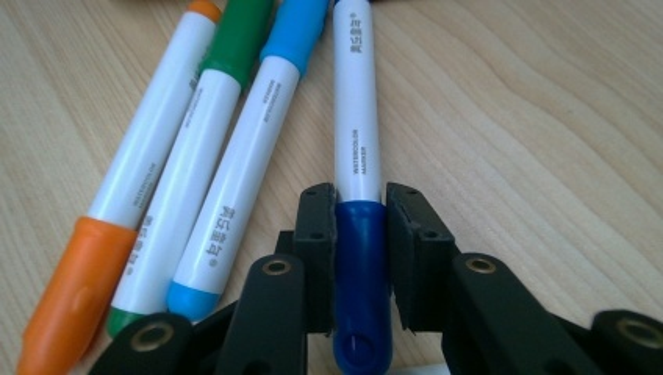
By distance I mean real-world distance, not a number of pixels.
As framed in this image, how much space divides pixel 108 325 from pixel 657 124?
0.667 ft

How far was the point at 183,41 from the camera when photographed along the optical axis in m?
0.121

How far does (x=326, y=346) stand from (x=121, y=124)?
0.108 m

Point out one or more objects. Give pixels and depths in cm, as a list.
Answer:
- orange marker [133,194]: 10.7 cm
- green marker [188,157]: 10.9 cm
- light-blue marker [241,157]: 10.9 cm
- dark-blue marker [358,157]: 9.1 cm

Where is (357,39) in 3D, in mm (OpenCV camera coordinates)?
(8, -45, 104)

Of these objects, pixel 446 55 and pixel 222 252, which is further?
pixel 446 55

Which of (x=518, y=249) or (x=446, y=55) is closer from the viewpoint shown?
(x=518, y=249)

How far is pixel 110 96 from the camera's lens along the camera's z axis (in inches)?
5.12

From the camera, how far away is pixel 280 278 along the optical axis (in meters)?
0.062

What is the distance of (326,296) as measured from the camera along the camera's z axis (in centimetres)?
7.0

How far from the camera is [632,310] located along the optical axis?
0.365 feet

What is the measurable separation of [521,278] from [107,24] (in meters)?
0.186

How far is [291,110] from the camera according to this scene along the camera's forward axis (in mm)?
129

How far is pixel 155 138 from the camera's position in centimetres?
11.2

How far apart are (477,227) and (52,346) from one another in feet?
0.438

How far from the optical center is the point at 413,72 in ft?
0.441

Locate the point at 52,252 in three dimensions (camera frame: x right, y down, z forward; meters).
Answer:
(-0.094, 0.022, 0.114)
